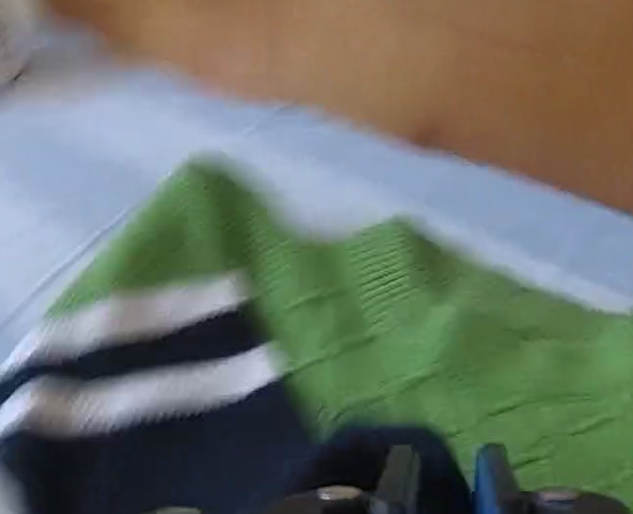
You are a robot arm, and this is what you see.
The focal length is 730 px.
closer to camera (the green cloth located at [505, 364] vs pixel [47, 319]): green cloth located at [505, 364]
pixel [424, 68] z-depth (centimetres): 37.9
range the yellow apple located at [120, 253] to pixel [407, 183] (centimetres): Not found
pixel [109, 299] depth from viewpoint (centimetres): 30.4
